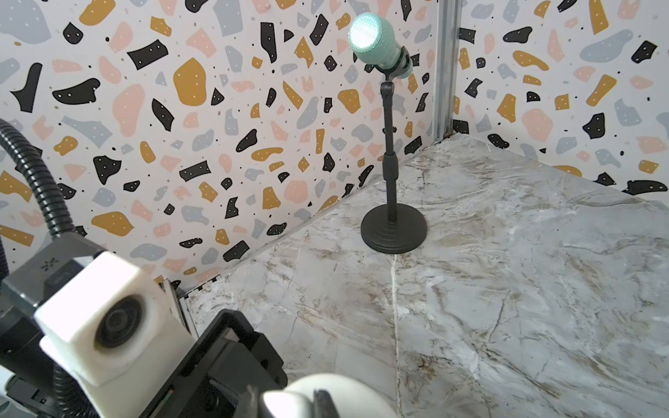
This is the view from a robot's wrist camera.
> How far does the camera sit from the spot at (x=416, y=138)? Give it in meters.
Close to 0.872 meters.
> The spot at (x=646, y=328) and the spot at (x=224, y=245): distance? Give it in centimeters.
roughly 63.8 centimeters
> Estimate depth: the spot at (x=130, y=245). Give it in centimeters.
About 54.5 centimeters from the camera.
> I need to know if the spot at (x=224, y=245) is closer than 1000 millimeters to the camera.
yes
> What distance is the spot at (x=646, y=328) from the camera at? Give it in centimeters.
45.4 centimeters from the camera.
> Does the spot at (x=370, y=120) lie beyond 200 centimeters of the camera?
no
